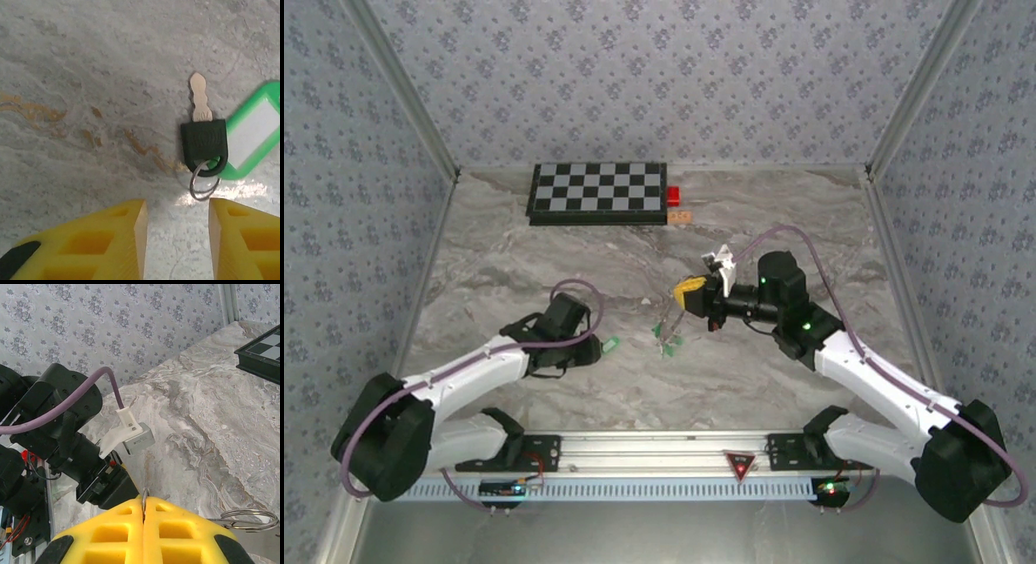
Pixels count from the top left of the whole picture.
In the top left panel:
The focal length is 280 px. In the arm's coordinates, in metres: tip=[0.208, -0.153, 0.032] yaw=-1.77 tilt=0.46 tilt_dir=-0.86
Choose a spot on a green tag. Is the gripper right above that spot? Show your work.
Green tag: pixel (261, 125)
Spot straight below the gripper: (162, 193)
Error right in the picture ≈ 0.043 m
Error up in the picture ≈ 0.026 m
Picture right, in the arm's axes = (cos(yaw), sin(yaw)) = (cos(-1.77), sin(-1.77)) = (-0.198, -0.980)
Picture up, in the arm's axes = (-sin(yaw), cos(yaw)) = (0.980, -0.198)
Move = error right × picture right + error up × picture up = 0.043 × (-0.198, -0.980) + 0.026 × (0.980, -0.198) = (0.017, -0.047) m
Target = tip + move = (0.208, -0.153) + (0.017, -0.047) = (0.225, -0.200) m
Distance to move = √(0.017² + (-0.047)²) = 0.050 m
Lined up (within 0.02 m)? 0.050 ≥ 0.02, so no
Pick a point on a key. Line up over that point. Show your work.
Key: pixel (202, 137)
Spot straight below the gripper: (162, 193)
Error right in the picture ≈ 0.015 m
Error up in the picture ≈ 0.022 m
Picture right, in the arm's axes = (cos(yaw), sin(yaw)) = (cos(-1.77), sin(-1.77)) = (-0.198, -0.980)
Picture up, in the arm's axes = (-sin(yaw), cos(yaw)) = (0.980, -0.198)
Move = error right × picture right + error up × picture up = 0.015 × (-0.198, -0.980) + 0.022 × (0.980, -0.198) = (0.019, -0.019) m
Target = tip + move = (0.208, -0.153) + (0.019, -0.019) = (0.227, -0.172) m
Distance to move = √(0.019² + (-0.019)²) = 0.027 m
Already lined up (within 0.02 m)? 0.027 ≥ 0.02, so no
